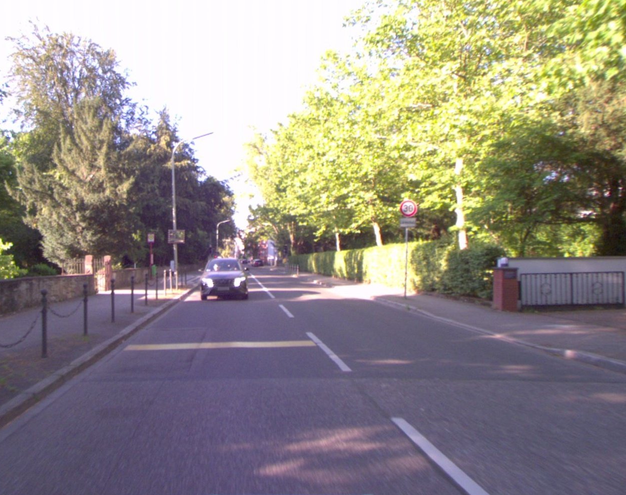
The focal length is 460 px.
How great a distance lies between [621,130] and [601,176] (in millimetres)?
1302

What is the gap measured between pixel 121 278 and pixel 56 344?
14.6m

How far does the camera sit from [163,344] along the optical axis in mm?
8728

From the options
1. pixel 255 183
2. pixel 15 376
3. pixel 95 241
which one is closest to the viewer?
pixel 15 376

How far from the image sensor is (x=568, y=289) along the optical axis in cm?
1435

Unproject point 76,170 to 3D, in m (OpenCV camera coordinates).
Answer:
(-12.70, -4.11, 22.31)

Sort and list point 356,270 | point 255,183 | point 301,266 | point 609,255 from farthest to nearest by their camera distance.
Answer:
point 255,183 > point 301,266 > point 356,270 > point 609,255

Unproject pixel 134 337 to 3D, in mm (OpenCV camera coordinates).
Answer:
(-4024, 1996, 9401)

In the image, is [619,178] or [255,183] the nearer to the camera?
[619,178]

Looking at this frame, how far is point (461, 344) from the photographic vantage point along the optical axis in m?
9.28

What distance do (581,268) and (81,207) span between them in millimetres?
20293

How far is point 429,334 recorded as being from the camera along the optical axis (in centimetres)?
1049

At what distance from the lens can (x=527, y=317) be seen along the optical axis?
1310cm

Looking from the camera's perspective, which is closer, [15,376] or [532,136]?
[15,376]

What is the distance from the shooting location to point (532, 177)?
573 inches

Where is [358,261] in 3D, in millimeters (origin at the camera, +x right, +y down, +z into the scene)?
(2179, 860, 27582)

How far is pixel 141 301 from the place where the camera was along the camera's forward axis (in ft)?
53.2

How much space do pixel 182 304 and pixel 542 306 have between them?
11.3 m

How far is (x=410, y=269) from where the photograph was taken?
783 inches

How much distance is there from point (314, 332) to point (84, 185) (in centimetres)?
1538

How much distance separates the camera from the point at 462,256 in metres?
15.8

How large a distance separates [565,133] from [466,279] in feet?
16.2
